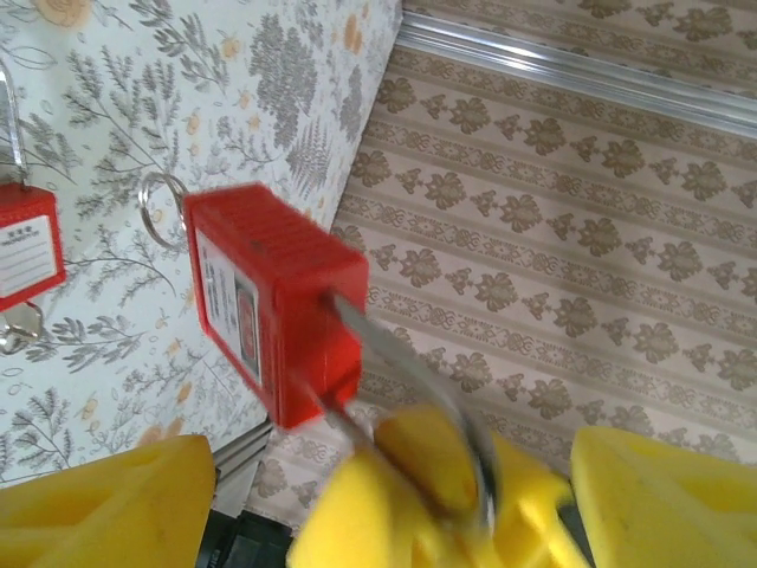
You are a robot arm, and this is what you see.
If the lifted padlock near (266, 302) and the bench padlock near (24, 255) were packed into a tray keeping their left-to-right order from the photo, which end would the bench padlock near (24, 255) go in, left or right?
left
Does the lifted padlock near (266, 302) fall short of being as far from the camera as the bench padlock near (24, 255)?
yes
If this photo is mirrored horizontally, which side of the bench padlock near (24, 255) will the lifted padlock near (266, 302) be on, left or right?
left
